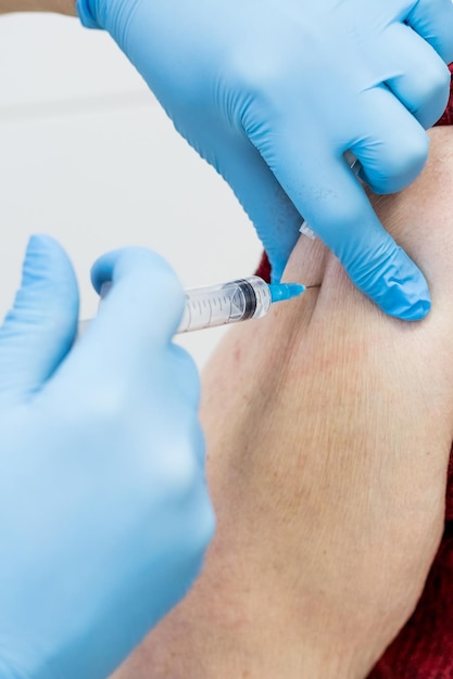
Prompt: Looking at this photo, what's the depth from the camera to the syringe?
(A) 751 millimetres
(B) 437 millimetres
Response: (B)

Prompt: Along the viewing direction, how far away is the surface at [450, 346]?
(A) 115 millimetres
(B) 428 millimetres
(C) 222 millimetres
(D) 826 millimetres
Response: (B)

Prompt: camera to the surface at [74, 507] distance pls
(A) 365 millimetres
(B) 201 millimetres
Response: (A)

